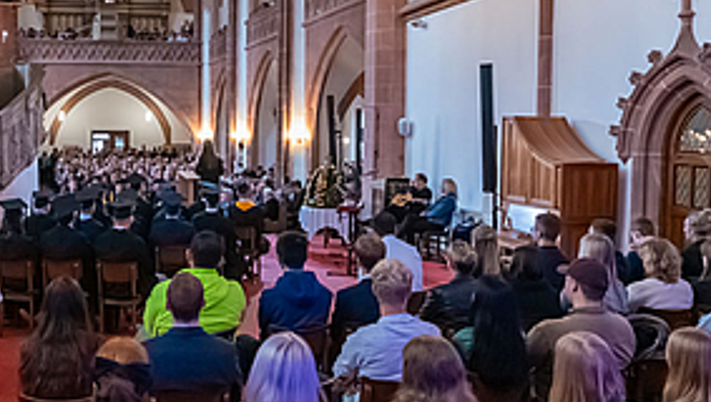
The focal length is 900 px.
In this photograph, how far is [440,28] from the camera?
46.8ft

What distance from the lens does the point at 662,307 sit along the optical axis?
18.0ft

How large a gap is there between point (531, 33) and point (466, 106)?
2.06m

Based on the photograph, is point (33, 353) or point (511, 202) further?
point (511, 202)

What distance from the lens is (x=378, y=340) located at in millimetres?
4072

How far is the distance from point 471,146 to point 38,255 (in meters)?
7.29

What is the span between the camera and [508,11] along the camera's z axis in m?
12.2

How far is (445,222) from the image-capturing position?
1267cm

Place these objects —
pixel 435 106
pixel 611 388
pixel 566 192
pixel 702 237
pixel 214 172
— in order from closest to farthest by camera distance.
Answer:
pixel 611 388
pixel 702 237
pixel 566 192
pixel 435 106
pixel 214 172

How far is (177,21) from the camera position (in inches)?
1376

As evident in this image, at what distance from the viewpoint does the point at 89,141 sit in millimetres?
37326

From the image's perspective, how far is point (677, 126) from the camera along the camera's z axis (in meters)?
9.38

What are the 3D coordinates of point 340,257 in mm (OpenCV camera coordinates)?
(-271, 829, 13344)

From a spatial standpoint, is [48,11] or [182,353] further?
[48,11]

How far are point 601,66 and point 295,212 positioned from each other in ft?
20.6

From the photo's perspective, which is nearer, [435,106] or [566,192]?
[566,192]

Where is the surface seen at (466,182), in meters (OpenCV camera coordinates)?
(1.51, -0.27, 13.46)

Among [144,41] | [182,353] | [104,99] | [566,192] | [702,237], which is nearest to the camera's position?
[182,353]

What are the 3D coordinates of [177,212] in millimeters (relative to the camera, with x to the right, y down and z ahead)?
(-2047, 128, 10075)

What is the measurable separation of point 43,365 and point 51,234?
4076 mm

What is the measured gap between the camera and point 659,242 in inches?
221

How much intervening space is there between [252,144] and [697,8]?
696 inches

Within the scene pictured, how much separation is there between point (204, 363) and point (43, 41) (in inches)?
1109
